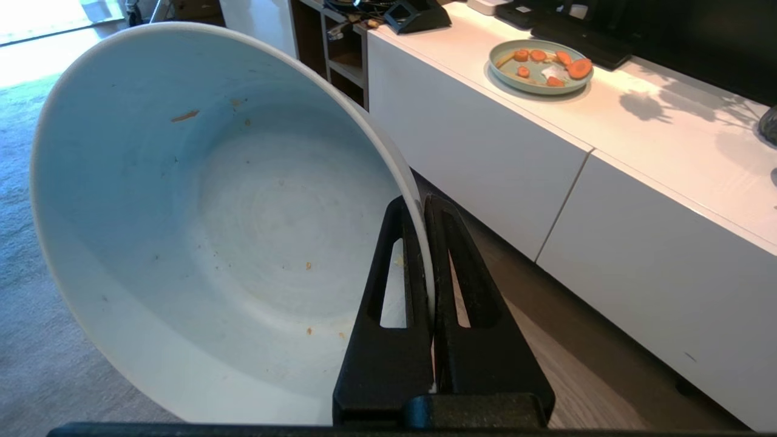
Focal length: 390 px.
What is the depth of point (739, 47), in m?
0.706
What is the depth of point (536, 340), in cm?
83.5
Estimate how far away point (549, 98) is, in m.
0.711
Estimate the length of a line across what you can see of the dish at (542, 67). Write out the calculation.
Real size ≈ 18.6 cm
Edges: (489, 62), (592, 72)
Size in the image = √((592 - 489)² + (72 - 62)²) = 103 px
